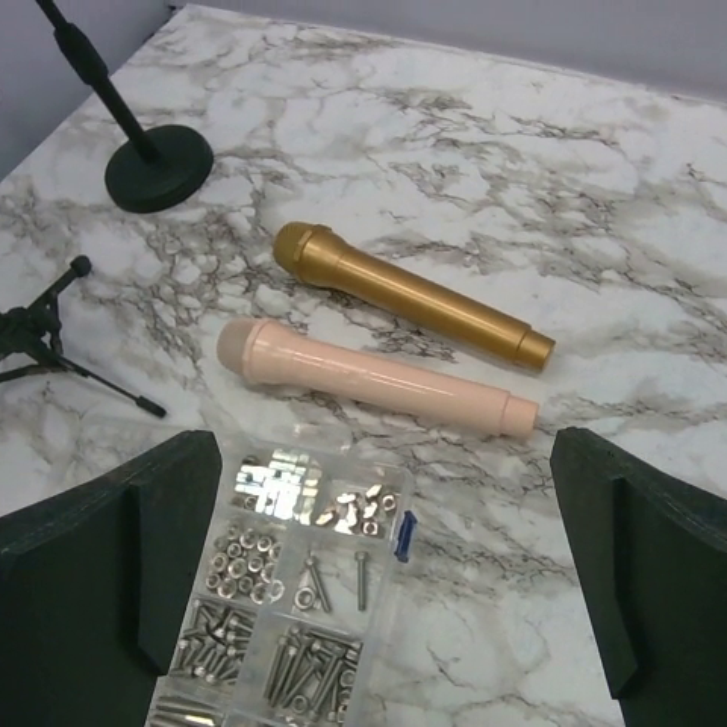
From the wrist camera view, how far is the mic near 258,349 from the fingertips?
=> Around 28.8 centimetres
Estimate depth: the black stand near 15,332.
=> Around 43.3 centimetres
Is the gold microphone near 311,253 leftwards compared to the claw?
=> Yes
